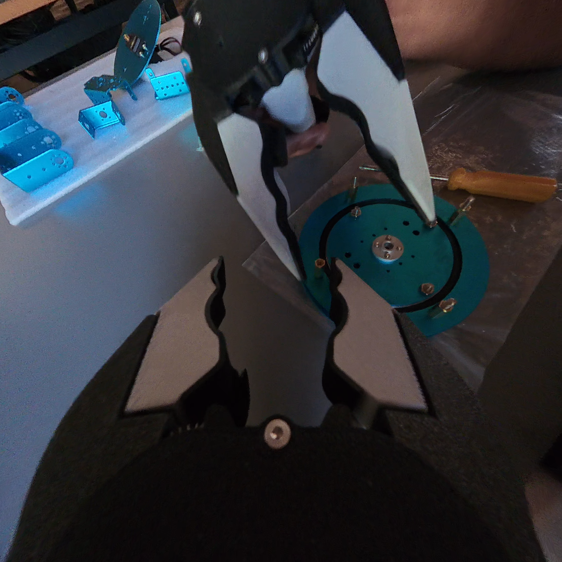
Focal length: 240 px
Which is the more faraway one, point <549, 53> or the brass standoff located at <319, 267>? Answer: Point <549, 53>, it's more distant.
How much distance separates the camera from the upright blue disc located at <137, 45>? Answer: Maybe 32.1cm.
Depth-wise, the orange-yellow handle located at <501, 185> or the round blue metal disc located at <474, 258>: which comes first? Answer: Should be the round blue metal disc.
